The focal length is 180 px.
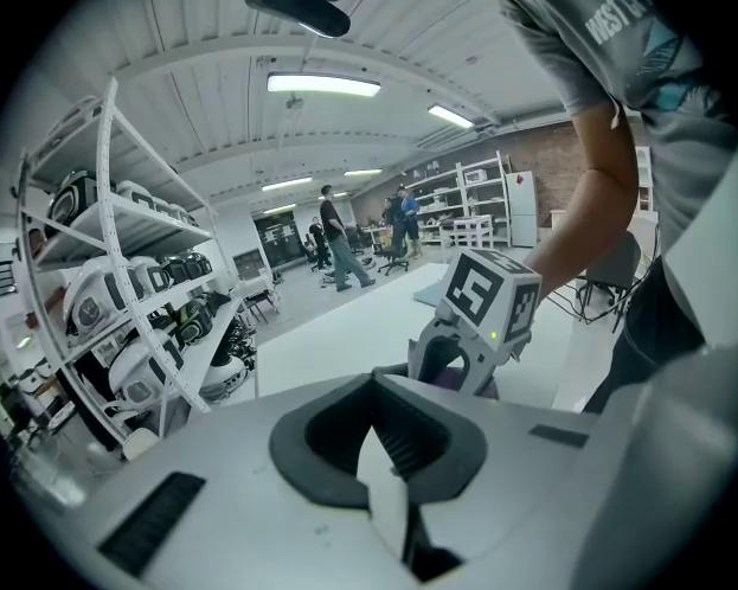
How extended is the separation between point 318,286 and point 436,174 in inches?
164.19

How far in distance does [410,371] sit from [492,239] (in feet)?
11.317

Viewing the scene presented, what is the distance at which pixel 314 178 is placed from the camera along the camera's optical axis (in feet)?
14.294

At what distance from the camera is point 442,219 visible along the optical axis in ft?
14.095

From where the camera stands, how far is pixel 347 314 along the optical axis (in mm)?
557

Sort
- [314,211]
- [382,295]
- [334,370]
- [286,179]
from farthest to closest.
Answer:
[314,211] → [286,179] → [382,295] → [334,370]

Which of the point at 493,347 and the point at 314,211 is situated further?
the point at 314,211

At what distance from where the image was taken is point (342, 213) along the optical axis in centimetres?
543.1

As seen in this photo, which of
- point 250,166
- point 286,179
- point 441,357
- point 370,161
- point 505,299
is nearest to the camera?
point 505,299

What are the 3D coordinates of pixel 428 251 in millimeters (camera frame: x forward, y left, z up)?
(4359, -1518, 1106)

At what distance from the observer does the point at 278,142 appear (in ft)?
6.774

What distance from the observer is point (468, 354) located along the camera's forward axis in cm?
17.6

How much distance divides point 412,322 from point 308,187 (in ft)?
19.673

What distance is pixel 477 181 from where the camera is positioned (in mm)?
3153

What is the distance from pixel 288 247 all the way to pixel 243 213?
1811 millimetres

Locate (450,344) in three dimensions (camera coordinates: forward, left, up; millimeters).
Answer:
(223, -109, -67)

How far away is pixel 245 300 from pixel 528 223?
5502mm

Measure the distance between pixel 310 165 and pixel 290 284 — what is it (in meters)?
3.235

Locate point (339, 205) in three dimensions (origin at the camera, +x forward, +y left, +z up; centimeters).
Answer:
(528.9, 95.1, 286.6)

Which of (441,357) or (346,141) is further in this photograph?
(346,141)

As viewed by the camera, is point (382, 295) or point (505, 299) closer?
point (505, 299)

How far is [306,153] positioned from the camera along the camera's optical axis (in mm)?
3142

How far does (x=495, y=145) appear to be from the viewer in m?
2.756
